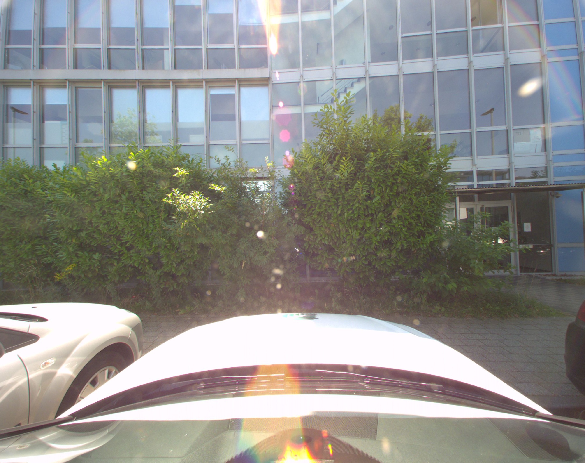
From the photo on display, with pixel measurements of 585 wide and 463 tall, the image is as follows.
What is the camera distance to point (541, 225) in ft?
25.6

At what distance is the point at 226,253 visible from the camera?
160 inches

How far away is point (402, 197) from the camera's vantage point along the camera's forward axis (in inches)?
146

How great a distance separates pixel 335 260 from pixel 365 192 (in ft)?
4.32

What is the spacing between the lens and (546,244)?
24.6 ft

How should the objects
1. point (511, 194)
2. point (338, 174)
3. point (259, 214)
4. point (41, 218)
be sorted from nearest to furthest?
point (338, 174) → point (259, 214) → point (41, 218) → point (511, 194)

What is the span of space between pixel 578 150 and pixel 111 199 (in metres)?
13.5

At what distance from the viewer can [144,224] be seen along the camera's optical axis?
154 inches

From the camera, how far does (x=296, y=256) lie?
15.3 feet

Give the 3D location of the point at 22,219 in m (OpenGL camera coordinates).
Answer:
(-5.54, 0.21, -4.42)

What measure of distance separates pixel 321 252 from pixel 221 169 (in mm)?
2708

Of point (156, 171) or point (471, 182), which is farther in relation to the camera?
point (471, 182)

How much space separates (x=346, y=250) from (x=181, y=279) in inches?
133

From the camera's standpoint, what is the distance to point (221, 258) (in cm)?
372

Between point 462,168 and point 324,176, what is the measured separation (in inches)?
263

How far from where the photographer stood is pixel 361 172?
13.4 feet

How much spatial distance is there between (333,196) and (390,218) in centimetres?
109

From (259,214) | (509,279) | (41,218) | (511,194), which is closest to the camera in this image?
(259,214)

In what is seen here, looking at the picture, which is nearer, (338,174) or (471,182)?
(338,174)

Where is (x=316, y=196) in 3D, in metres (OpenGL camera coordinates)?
(0.36, 0.58, -3.84)

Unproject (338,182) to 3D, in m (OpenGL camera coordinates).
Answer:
(0.73, 0.82, -3.82)

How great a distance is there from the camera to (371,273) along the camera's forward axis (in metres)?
4.32

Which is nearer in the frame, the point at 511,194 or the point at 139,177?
the point at 139,177
